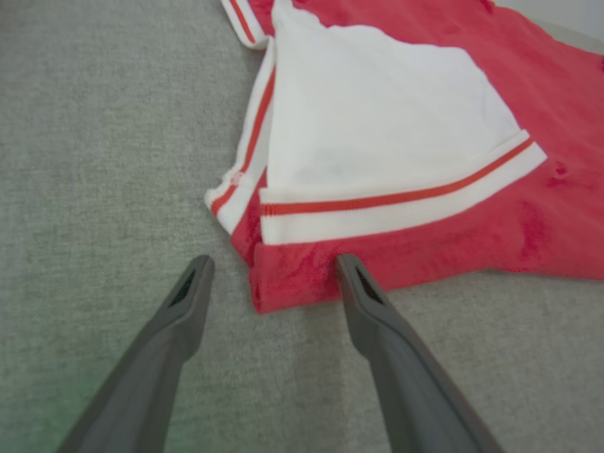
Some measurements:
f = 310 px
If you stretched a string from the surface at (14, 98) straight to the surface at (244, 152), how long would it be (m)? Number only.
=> 0.088
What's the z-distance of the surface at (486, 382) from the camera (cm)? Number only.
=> 11.6
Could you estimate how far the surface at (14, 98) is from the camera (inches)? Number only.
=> 4.0
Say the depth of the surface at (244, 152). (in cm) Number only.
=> 11.5
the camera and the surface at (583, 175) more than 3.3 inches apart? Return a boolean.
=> true
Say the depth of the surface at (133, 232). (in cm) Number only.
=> 9.3
